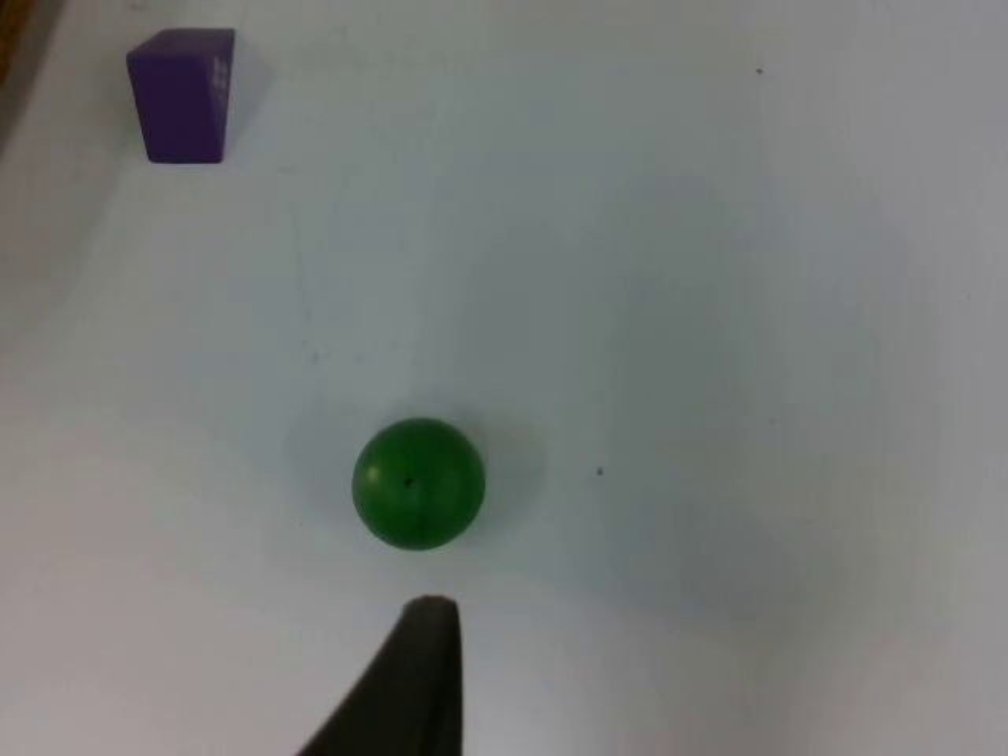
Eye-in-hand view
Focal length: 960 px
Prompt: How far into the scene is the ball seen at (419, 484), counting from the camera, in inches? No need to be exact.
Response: Roughly 12 in.

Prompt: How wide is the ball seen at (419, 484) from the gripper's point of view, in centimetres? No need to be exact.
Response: Roughly 5 cm.

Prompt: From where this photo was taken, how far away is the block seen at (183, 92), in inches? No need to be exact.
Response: Roughly 14 in.

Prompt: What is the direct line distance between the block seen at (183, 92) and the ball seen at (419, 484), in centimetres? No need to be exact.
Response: Roughly 18 cm.

